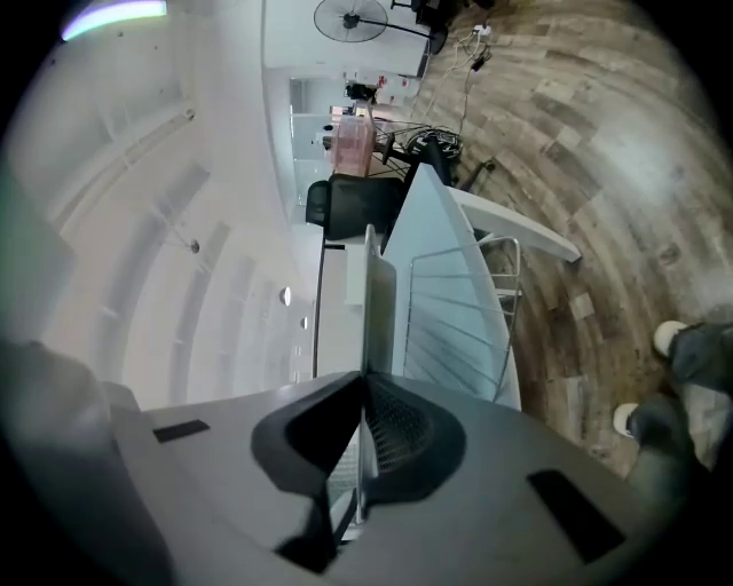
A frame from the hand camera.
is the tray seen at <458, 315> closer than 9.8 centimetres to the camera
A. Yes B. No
B

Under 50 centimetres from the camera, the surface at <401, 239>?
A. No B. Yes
B

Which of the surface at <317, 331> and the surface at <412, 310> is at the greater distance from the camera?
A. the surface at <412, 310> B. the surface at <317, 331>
B

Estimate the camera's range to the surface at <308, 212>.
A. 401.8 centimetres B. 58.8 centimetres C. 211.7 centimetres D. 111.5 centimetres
D

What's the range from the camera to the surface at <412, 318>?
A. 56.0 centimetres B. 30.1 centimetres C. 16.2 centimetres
B

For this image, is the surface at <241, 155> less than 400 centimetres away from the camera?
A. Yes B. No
A

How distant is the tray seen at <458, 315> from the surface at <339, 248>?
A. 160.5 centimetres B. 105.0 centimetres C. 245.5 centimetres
B

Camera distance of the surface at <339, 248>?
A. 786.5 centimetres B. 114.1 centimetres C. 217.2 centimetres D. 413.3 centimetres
B

